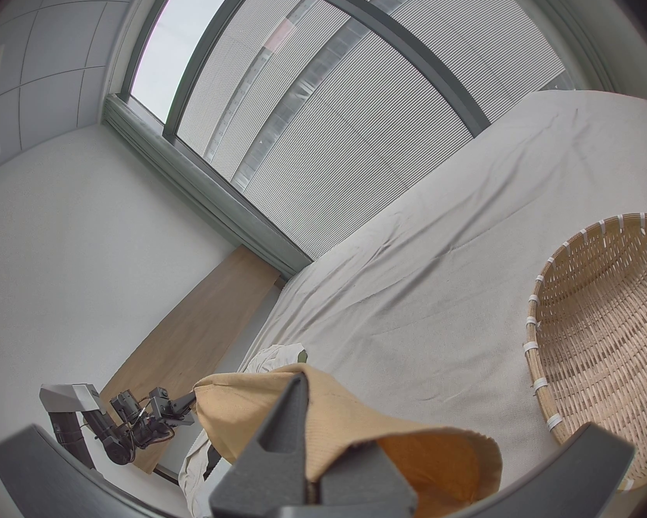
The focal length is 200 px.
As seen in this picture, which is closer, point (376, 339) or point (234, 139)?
point (376, 339)

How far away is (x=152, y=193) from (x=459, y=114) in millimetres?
2102

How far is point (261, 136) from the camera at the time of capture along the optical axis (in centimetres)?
116.3

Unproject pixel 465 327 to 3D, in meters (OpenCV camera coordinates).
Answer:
(0.228, 0.105, 0.272)

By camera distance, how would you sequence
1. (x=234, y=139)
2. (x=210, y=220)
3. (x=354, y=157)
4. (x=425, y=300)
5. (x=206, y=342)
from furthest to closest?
(x=210, y=220), (x=234, y=139), (x=354, y=157), (x=206, y=342), (x=425, y=300)

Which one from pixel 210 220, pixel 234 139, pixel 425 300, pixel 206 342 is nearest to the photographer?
pixel 425 300

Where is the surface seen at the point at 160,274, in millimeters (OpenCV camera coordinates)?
(-1006, 84, 1012)

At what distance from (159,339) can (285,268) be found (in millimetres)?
974

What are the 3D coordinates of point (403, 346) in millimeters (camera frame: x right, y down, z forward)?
(152, 162, 347)

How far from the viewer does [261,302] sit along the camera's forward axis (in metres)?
1.399

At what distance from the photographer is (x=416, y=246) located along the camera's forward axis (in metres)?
0.557

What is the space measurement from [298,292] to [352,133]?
3.139 feet

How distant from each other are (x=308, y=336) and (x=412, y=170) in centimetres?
102.6

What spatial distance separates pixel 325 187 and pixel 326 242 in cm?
39.1

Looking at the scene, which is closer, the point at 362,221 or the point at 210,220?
the point at 362,221

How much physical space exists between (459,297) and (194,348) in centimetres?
115.9

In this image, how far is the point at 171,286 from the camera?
1.025 metres

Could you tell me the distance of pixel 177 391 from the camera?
70.3 centimetres

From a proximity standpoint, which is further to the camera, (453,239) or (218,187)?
(218,187)

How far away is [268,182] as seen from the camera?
1326 millimetres

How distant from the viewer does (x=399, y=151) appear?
3.331 feet

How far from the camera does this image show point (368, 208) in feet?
4.034

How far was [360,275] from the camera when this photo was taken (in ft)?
2.321
